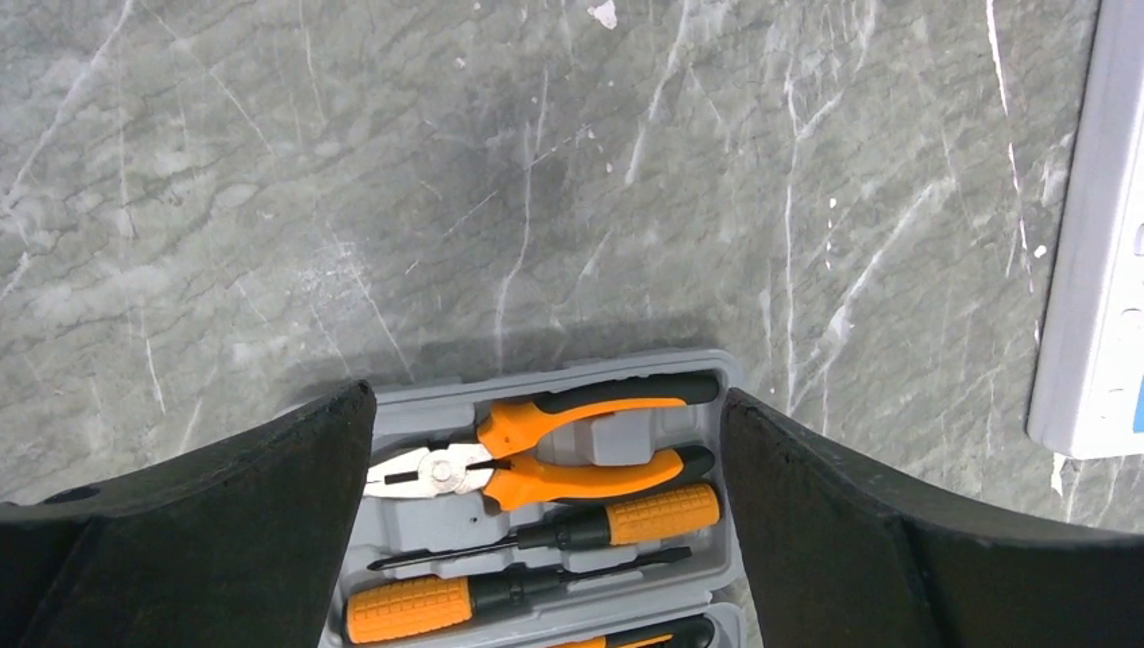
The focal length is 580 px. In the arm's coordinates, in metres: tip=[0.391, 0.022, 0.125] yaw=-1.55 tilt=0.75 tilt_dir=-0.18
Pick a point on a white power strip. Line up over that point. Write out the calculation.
White power strip: pixel (1086, 415)
Where the gripper would land: (511, 326)
Gap right in the image ~ 0.291 m
Gap up in the image ~ -0.048 m
Image right, in the arm's axes = (cos(yaw), sin(yaw)) = (cos(-1.55), sin(-1.55)) = (0.021, -1.000)
Image up, in the arm's axes = (-sin(yaw), cos(yaw)) = (1.000, 0.021)
Move = gap right * image right + gap up * image up = 0.291 * (0.021, -1.000) + (-0.048) * (1.000, 0.021) = (-0.042, -0.292) m
Target = tip + move = (0.391, 0.022) + (-0.042, -0.292) = (0.349, -0.270) m
Length of the move = sqrt((-0.042)**2 + (-0.292)**2) = 0.295 m
Lined up to begin with (within 0.02 m)? 0.295 >= 0.02, so no
